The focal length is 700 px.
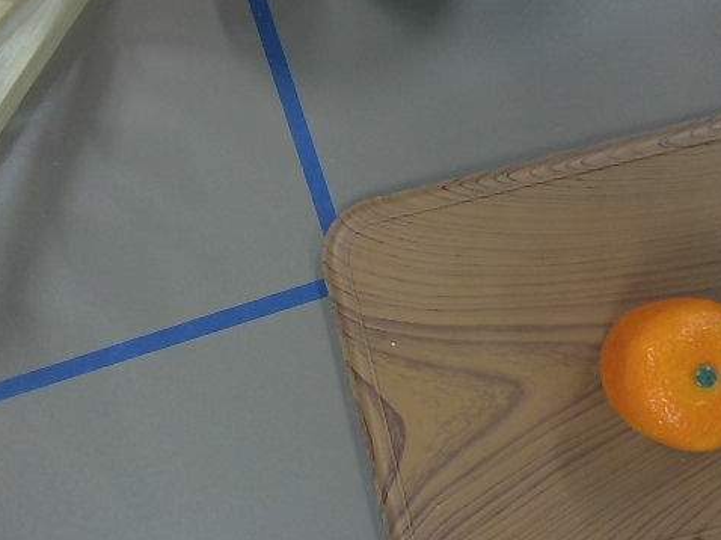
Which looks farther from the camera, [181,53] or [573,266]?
[181,53]

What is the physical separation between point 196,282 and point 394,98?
14.7 cm

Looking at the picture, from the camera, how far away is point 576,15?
0.382 m

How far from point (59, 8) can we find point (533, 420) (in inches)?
12.84

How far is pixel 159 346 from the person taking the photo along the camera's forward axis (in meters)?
0.377

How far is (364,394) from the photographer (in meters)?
0.363

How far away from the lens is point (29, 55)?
1.208 feet

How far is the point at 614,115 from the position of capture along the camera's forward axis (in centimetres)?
37.8

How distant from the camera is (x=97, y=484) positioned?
1.228 ft

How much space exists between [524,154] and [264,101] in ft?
0.473

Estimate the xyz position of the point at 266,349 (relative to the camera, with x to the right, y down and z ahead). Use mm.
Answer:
(-50, 42, 375)

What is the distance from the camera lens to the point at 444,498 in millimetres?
358

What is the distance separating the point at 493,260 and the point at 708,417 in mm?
121

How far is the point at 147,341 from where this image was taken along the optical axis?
37.8 centimetres

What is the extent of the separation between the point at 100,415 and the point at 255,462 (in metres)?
0.087

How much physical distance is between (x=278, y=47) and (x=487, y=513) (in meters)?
0.270

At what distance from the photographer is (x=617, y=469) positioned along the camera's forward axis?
0.355 metres

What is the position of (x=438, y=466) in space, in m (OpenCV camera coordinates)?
(0.039, 0.100, 0.359)

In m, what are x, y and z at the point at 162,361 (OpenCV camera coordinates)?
(-0.107, 0.049, 0.377)

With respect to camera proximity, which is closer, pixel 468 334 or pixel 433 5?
pixel 468 334

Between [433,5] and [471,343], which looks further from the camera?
[433,5]
